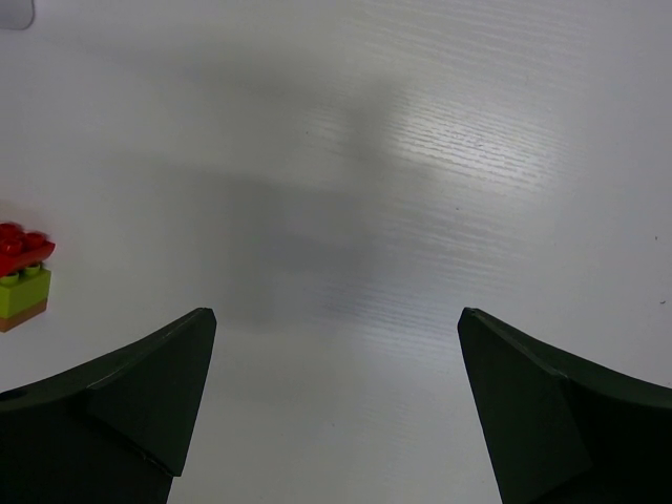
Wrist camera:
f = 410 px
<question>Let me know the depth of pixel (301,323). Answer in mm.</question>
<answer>254 millimeters</answer>
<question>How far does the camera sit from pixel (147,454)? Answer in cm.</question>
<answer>9.6 centimeters</answer>
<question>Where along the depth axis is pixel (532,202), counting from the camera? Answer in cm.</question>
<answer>22.4 centimeters</answer>
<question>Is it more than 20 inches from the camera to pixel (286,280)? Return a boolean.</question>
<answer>false</answer>
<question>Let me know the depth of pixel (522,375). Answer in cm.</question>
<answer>9.9 centimeters</answer>
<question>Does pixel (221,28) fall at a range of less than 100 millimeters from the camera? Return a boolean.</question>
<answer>false</answer>
